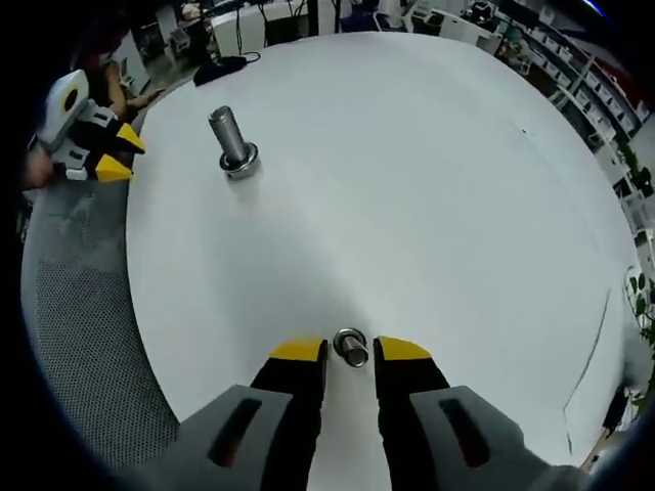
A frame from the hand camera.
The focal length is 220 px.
**Can you estimate how far the surface at (429,234) is from the surface at (174,321)? Report lengths in cm.**
Somewhere around 22.7 centimetres.

**How far are the surface at (280,104) and the surface at (356,90) from each other? Report lengths in cm.**
Best guess: 10.3 centimetres.

**Need depth of the surface at (356,90) from the camera. Report lengths in cm.**
Looks like 23.9 centimetres.

**From where the camera stands, is the surface at (174,321) or the surface at (468,112) closer?**
Pretty sure it's the surface at (174,321).

**i need the depth for the surface at (181,250)
Report lengths in cm.**
About 15.5 centimetres.

